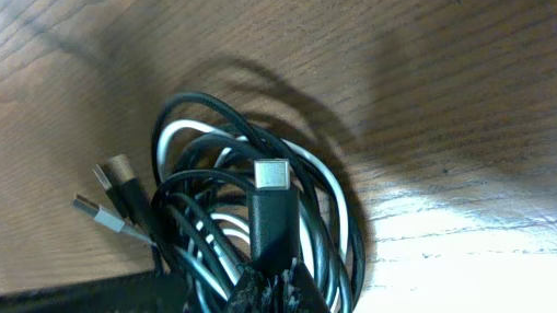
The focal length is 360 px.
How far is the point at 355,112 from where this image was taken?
135 millimetres

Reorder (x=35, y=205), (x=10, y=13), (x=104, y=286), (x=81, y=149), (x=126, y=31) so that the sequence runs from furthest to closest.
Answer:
(x=35, y=205)
(x=10, y=13)
(x=81, y=149)
(x=126, y=31)
(x=104, y=286)

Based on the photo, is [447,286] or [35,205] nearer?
[447,286]

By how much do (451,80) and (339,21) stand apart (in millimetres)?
45

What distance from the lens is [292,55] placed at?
0.477 ft

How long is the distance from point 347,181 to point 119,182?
0.342ft

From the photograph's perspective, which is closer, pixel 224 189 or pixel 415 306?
pixel 415 306

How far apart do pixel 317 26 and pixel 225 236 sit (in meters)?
0.09

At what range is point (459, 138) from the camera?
119 mm

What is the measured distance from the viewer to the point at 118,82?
203 mm

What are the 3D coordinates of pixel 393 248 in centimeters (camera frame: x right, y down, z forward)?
(4.4, 3.5, 13.5)

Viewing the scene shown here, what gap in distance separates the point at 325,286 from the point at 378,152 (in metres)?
0.05

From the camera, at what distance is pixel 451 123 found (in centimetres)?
12.0

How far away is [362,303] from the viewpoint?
144 millimetres

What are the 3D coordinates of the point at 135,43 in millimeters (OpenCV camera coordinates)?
(-78, -61, 191)

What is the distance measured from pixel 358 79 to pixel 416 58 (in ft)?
0.07

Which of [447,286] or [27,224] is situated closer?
[447,286]

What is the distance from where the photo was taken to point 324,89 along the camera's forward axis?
0.460ft

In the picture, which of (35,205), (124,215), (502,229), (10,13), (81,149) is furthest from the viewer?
(35,205)

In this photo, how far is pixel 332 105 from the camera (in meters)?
0.14

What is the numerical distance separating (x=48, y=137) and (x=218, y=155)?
0.533 feet

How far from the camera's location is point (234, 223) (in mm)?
163

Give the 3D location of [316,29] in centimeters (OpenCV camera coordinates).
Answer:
(1.5, -4.9, 13.9)
